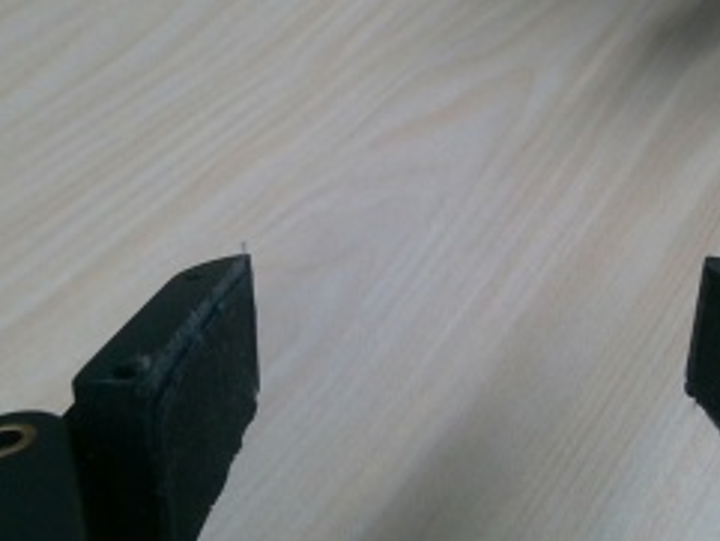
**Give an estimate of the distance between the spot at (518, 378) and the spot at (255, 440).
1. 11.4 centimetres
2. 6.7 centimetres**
2

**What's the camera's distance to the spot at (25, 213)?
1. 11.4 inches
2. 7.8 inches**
2

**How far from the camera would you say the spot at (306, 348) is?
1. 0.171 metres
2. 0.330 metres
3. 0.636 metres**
1

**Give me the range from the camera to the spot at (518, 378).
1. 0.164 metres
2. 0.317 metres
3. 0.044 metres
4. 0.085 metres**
1

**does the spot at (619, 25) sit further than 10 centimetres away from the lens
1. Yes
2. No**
1

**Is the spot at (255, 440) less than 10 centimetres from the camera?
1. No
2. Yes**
1

